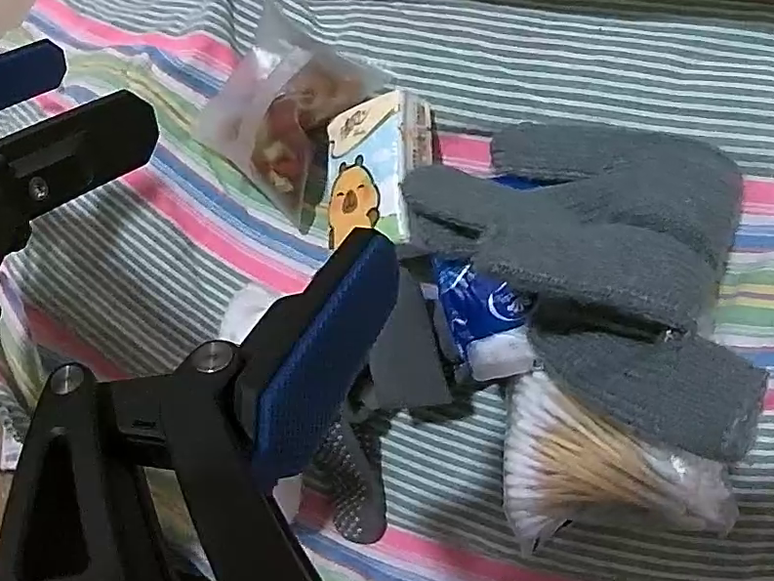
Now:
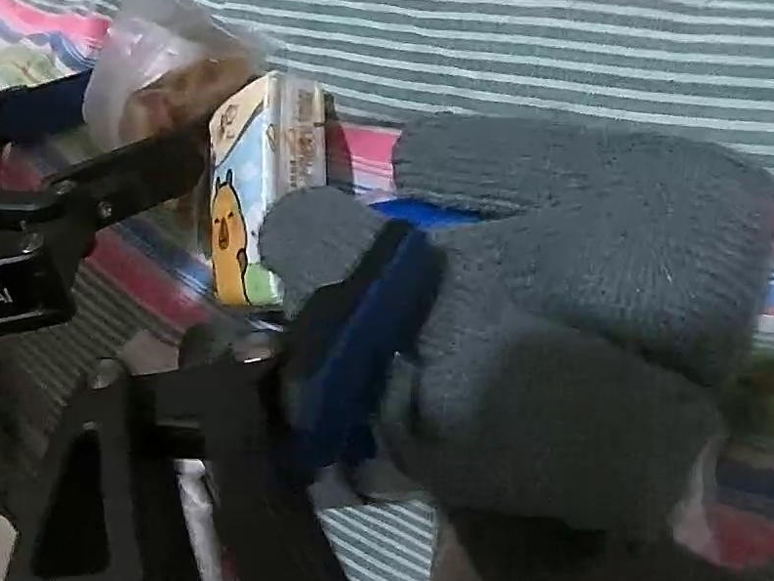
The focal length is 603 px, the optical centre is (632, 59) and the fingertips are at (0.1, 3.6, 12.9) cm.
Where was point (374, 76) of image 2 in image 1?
[470, 99]
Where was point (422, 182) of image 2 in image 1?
[514, 163]
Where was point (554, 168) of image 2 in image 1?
[607, 152]
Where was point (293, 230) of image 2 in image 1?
[431, 188]
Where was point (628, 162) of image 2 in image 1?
[652, 150]
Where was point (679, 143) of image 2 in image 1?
[683, 141]
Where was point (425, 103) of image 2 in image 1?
[509, 117]
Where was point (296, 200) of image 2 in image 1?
[425, 172]
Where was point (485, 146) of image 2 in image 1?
[559, 142]
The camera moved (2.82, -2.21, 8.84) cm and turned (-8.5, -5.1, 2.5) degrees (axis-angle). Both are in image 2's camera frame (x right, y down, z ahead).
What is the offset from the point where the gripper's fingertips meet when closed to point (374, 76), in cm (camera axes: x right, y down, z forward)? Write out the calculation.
In image 1: (470, 99)
Lens distortion: too large to triangulate
Estimated depth ≈ 16.0 cm
Right of the camera ≈ -7.3 cm
Down from the camera ≈ 0.5 cm
From the fingertips = (right, down, depth) - fingertips = (-7.3, 0.5, 16.0) - (0.1, 3.6, 12.9) = (-7.4, -3.1, 3.1) cm
Between the fingers? no
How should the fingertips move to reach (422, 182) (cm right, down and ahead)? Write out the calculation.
In image 1: (514, 163)
Lens distortion: small
With the camera's turn undone = (514, 163) rotated by (8.5, 5.1, -2.5) degrees = (573, 75)
Parallax in x = 573 - 422 = 151 px
Pixels from centre = 573 - 632 = -59 px
Depth = (focal length × move right - pixels from centre × move ahead) / parallax = (603 × 2.82 - (-59) × 8.84) / 151 = (1700.46 - (-521.56)) / 151 = 2222.02 / 151 = 14.7 cm
Right of the camera ≈ -5.4 cm
Down from the camera ≈ 3.2 cm
From the fingertips = (right, down, depth) - fingertips = (-5.4, 3.2, 14.7) - (0.1, 3.6, 12.9) = (-5.5, -0.4, 1.8) cm
Between the fingers? no
